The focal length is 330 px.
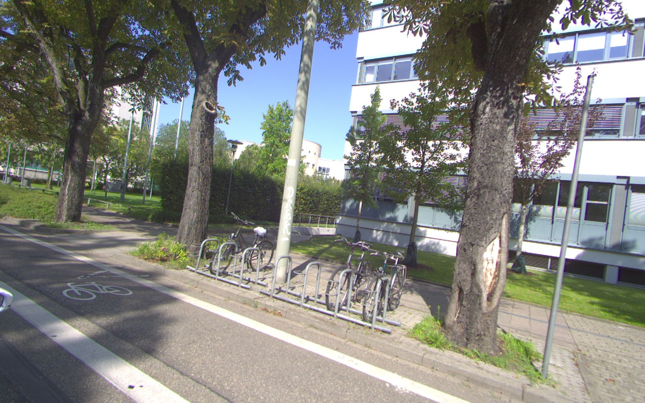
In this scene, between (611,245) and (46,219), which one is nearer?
(46,219)

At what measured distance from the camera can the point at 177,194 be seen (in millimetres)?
16172

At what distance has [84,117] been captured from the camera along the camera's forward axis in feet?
34.8

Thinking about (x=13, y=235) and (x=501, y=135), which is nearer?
(x=501, y=135)

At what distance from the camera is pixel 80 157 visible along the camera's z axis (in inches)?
417

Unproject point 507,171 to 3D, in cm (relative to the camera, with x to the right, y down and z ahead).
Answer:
(231, -48, 418)

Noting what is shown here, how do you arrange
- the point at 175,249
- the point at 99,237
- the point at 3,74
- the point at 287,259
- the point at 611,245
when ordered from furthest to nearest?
the point at 3,74, the point at 611,245, the point at 99,237, the point at 175,249, the point at 287,259

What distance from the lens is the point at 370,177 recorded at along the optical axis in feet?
50.9

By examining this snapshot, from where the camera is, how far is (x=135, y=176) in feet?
173

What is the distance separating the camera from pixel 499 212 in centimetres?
414

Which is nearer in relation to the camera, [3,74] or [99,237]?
[99,237]

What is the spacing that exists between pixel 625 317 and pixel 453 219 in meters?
9.10

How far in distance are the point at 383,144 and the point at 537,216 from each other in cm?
884

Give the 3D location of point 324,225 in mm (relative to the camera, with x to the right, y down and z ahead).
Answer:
(69, 1205, 27287)

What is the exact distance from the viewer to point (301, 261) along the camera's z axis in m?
9.20

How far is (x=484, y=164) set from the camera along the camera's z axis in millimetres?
4239

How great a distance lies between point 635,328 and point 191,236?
9.33 m

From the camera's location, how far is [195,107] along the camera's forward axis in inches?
292

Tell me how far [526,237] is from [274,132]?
2383 centimetres

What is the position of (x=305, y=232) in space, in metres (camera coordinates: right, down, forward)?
(-1.28, 1.42, 22.64)

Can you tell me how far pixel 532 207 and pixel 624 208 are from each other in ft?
9.89

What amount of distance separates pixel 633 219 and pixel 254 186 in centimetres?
1794

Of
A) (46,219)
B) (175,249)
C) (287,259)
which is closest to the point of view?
(287,259)
